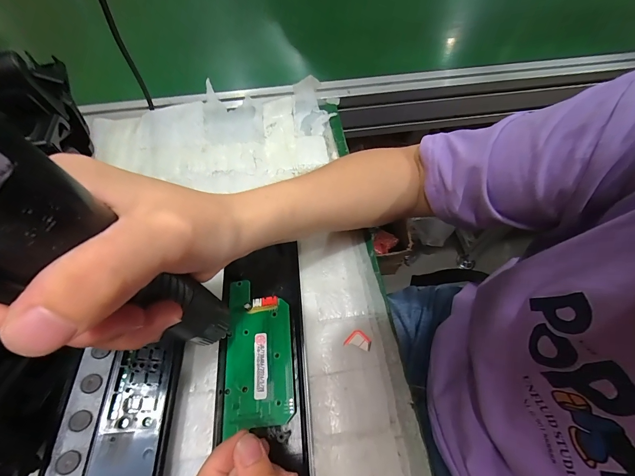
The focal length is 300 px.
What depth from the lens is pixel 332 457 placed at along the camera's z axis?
216mm

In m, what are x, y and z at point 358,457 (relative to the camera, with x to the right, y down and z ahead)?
(0.031, 0.162, 0.218)

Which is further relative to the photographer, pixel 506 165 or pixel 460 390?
pixel 460 390

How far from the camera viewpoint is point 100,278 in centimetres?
8.7

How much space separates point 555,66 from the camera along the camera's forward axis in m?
0.449

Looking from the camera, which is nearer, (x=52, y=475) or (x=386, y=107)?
(x=52, y=475)

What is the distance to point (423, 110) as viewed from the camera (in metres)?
0.479

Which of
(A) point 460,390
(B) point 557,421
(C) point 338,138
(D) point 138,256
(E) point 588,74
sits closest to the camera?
(D) point 138,256

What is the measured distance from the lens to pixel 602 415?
0.195 meters

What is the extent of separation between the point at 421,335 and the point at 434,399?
3.13 inches

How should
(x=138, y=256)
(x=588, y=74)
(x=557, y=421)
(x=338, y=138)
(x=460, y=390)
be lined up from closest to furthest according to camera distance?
1. (x=138, y=256)
2. (x=557, y=421)
3. (x=460, y=390)
4. (x=338, y=138)
5. (x=588, y=74)

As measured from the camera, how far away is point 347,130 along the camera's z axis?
1.620 ft

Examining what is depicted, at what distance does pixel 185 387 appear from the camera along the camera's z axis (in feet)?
0.789

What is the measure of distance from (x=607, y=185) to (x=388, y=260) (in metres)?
0.842

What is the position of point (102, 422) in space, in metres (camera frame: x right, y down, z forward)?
(-0.142, 0.122, 0.196)

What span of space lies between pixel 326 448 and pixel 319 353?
66 mm

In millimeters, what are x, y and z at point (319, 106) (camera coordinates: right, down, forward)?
(2, -186, 417)

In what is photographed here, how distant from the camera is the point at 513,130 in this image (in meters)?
0.234

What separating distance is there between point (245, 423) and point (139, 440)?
0.226ft

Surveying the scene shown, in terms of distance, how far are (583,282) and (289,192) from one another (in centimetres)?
21.0

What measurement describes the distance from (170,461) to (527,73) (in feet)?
2.086

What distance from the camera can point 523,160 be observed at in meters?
0.220

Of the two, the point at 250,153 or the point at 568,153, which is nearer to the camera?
the point at 568,153
